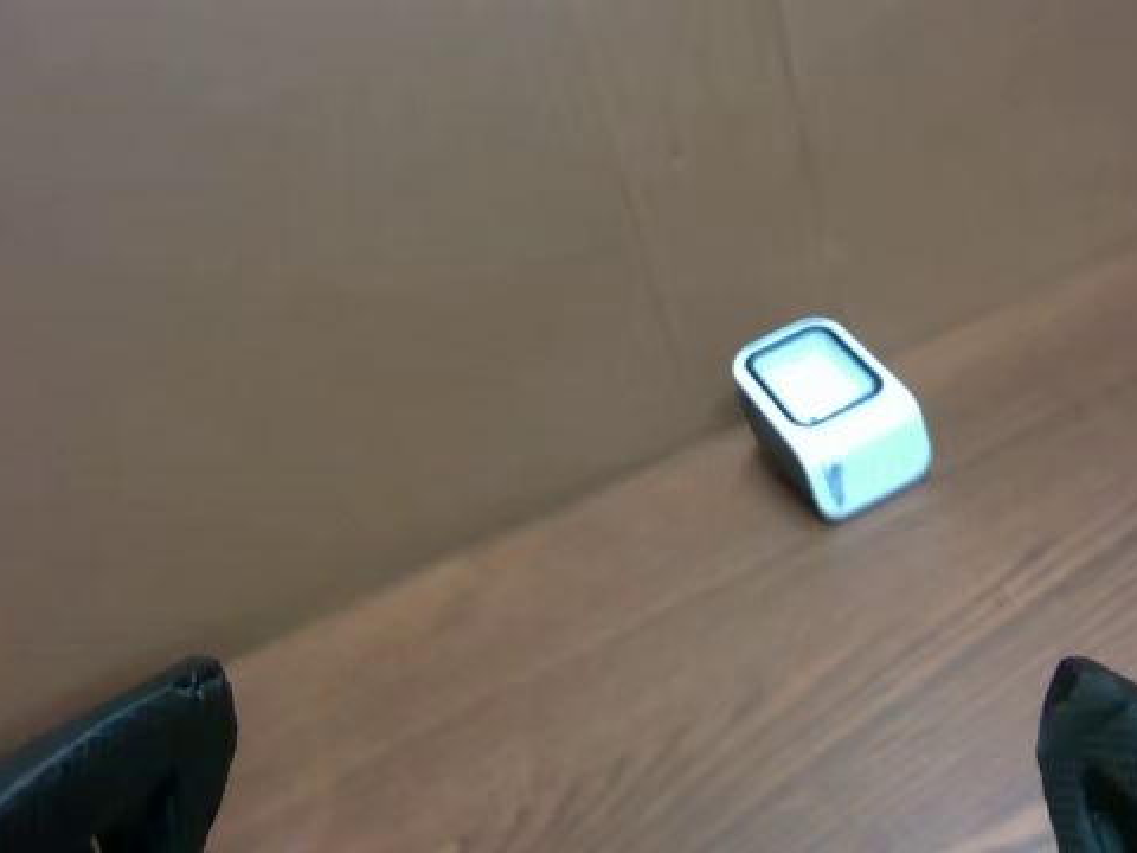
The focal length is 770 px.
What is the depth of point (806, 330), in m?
0.569
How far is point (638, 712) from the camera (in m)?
0.446
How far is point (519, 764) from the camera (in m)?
0.442
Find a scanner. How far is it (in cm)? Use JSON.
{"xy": [832, 420], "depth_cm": 50.9}
